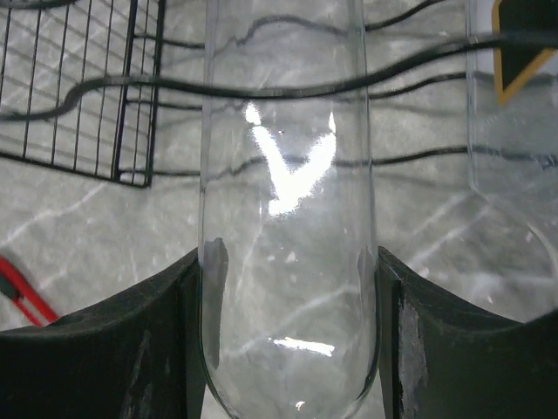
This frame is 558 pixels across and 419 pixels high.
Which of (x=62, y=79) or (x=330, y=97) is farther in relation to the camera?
(x=62, y=79)

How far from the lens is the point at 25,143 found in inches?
11.24

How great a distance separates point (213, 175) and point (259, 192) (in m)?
0.016

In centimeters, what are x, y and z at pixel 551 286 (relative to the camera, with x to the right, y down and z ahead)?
(12.5, 3.6, 16.3)

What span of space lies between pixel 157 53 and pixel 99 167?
0.084 meters

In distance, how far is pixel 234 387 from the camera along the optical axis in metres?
0.101

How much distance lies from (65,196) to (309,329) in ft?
0.746

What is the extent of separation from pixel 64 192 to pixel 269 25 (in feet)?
0.687

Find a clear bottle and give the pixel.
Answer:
(289, 262)

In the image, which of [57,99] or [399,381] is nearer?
[399,381]

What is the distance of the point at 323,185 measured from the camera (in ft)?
0.372

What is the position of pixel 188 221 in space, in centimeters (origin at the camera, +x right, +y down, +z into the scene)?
(-5.3, 0.7, 23.2)

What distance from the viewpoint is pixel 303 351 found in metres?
0.101

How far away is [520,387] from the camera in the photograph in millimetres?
47

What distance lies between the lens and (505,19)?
0.122 m

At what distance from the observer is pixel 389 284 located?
10.9 cm

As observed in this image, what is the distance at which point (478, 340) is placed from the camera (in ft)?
0.171

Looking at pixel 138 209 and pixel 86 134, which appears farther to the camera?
pixel 86 134
